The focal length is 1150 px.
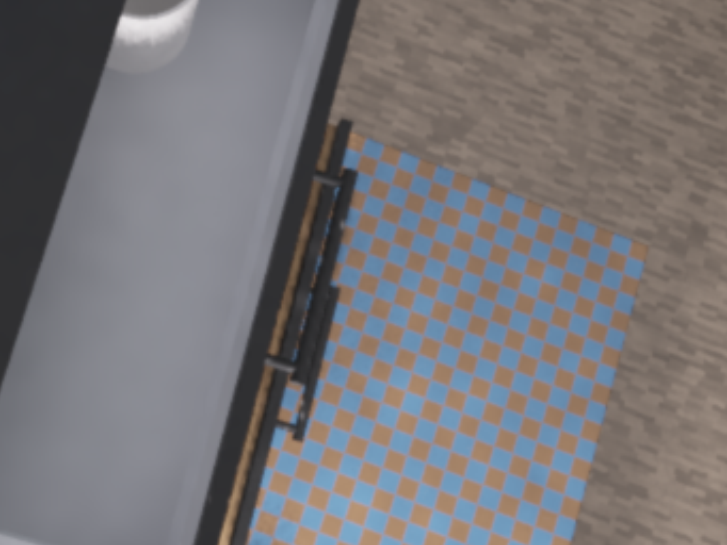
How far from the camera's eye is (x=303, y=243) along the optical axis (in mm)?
1088

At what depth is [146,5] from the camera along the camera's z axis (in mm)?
828

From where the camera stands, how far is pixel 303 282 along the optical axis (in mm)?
1061

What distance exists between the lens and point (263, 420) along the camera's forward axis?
3.382 ft

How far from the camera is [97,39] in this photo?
70.7 cm

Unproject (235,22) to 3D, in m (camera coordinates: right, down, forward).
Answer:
(-0.094, -0.187, 0.847)

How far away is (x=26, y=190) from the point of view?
0.677 metres

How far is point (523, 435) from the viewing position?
1.199 metres

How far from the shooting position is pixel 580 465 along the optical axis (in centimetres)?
120.8

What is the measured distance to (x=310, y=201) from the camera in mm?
1098
